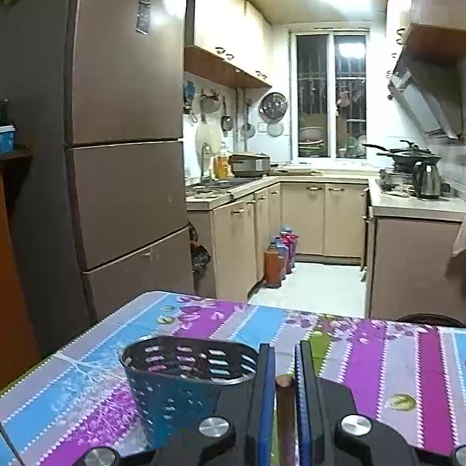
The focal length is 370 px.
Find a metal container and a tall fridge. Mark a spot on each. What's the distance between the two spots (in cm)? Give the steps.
Metal container: at (245, 164), depth ≈ 306.9 cm
Tall fridge: at (85, 56), depth ≈ 78.6 cm
Difference across the image ≈ 36.5 cm
Depth difference = 306.9 − 78.6 = 228.3 cm
Distance = √(difference across the image² + depth difference²) = √(36.5² + 228.3²) = 231.2 cm
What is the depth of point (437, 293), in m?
1.734
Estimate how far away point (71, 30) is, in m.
0.728
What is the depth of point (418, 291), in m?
1.755
